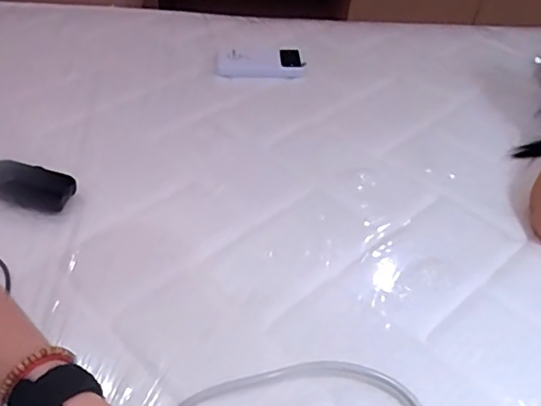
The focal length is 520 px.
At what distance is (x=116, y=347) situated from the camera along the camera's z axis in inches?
19.13

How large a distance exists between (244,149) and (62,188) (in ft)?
0.832

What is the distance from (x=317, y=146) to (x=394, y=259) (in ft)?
0.747

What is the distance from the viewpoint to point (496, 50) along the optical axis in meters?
1.012

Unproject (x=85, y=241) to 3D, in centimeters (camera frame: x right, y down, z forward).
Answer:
(-21.8, 4.5, 59.4)

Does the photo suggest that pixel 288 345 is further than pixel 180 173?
No

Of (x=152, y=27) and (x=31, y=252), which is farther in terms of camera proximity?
(x=152, y=27)

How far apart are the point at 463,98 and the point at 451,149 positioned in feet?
0.547

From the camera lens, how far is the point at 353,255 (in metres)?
0.581

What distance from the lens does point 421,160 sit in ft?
2.401

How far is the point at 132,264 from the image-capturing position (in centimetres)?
57.7

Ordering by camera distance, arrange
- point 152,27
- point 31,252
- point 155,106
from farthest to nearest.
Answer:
point 152,27
point 155,106
point 31,252

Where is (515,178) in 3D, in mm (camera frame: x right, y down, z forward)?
(317, -32, 711)

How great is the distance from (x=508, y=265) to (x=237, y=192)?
32.1 centimetres

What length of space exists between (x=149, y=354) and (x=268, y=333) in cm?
11.7

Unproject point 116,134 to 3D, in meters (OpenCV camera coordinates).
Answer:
(-0.225, -0.100, 0.742)

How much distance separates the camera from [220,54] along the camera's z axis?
916mm

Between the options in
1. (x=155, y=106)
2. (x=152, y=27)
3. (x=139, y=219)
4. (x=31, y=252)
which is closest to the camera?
(x=31, y=252)

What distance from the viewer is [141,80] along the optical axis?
86.6 cm

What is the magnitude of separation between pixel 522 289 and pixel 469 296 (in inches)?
2.37

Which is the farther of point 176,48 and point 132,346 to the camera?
point 176,48

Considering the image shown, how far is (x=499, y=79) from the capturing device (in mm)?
933

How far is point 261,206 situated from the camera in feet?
2.127
